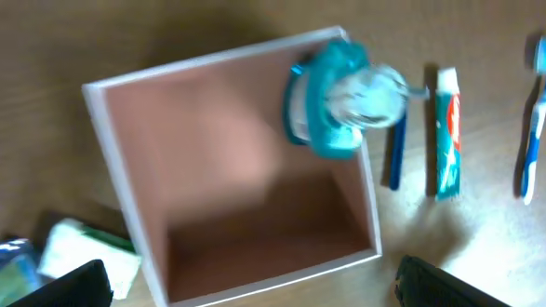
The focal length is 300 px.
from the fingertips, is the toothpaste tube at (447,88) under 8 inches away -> nope
